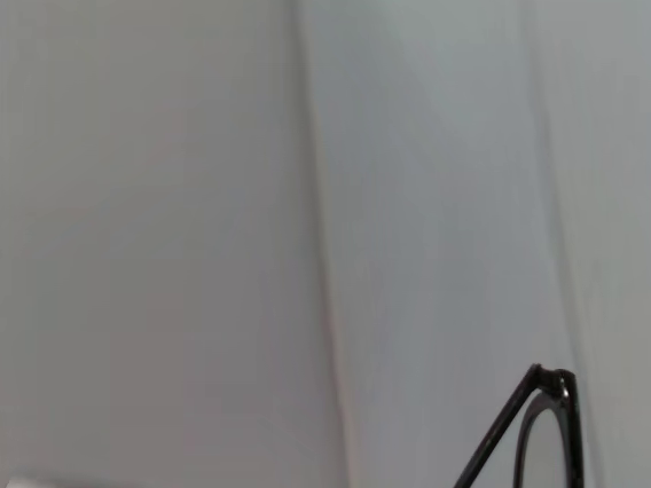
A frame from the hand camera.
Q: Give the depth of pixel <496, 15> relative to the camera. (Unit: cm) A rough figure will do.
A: 54
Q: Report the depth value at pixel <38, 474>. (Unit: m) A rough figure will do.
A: 0.68
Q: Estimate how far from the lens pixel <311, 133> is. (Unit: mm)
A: 849
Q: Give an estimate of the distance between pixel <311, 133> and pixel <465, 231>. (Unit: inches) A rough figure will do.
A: 12
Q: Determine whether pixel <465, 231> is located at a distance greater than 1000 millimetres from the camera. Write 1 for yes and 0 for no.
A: 0
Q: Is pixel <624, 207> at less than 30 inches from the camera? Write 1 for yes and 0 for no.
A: 1
